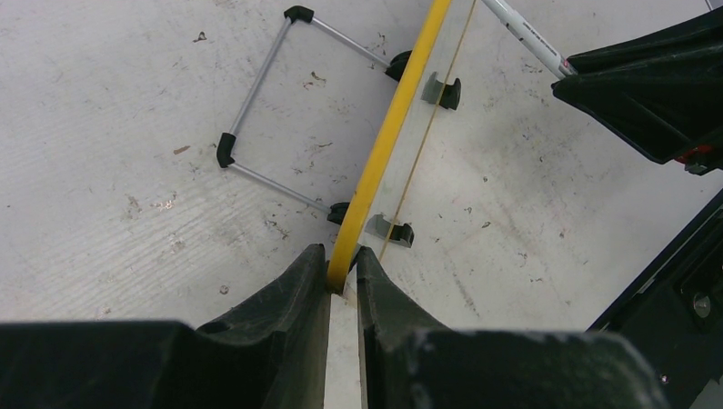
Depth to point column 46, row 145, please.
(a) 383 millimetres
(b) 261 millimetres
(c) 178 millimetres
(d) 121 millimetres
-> (b) 261 millimetres
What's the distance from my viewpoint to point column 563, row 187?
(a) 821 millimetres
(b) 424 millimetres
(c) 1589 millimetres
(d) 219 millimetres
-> (b) 424 millimetres
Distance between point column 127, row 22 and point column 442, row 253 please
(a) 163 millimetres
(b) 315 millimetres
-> (b) 315 millimetres
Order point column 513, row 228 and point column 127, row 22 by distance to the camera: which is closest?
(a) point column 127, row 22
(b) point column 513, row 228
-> (a) point column 127, row 22
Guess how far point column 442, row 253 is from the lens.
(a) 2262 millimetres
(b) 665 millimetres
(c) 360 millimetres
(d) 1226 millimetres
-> (c) 360 millimetres
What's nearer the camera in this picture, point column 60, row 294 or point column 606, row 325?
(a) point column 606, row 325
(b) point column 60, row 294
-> (b) point column 60, row 294
